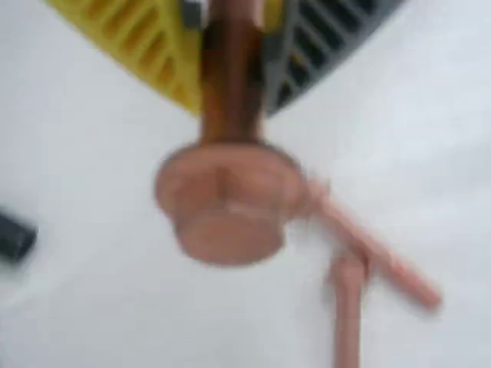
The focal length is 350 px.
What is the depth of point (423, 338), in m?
0.289
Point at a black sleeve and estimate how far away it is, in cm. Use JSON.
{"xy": [12, 234], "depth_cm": 30.4}
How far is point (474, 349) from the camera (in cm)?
28.6
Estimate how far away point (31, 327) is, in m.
0.306
